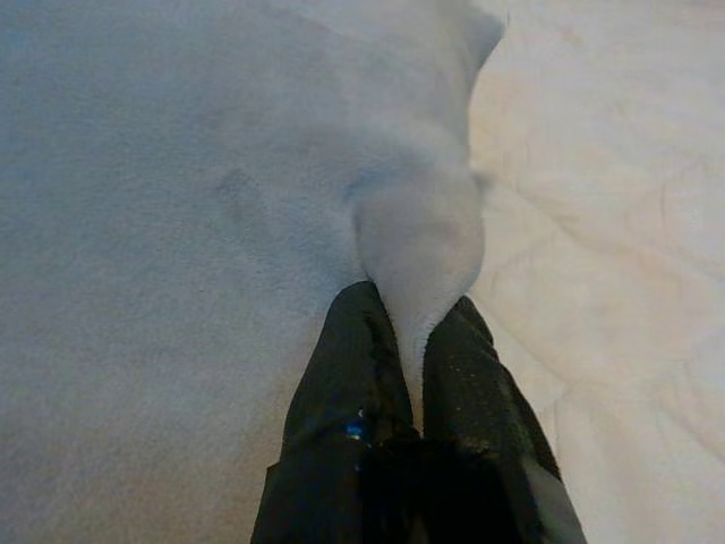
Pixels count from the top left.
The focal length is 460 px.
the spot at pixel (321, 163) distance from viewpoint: 112 millimeters
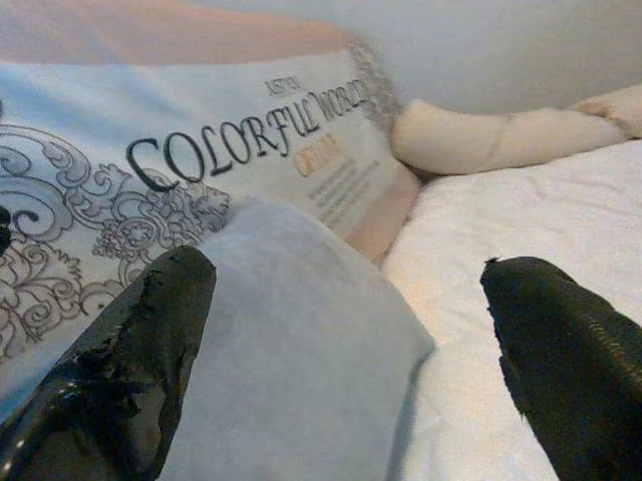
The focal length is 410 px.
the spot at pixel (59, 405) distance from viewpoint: 54 millimeters
